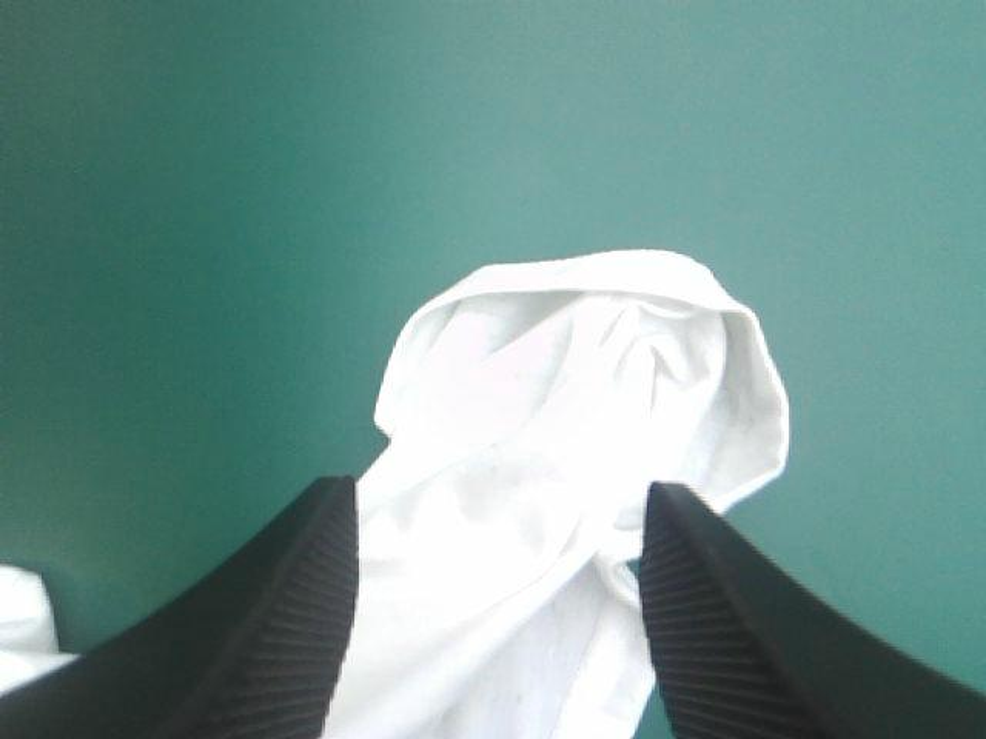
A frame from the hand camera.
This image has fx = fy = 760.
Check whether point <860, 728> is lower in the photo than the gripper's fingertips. Yes.
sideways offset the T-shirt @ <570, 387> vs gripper 2.1 cm to the right, roughly.
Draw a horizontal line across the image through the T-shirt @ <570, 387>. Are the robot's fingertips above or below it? The robot's fingertips appear below the T-shirt @ <570, 387> in the image.
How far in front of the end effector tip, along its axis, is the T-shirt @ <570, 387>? That'd be 9.3 cm.
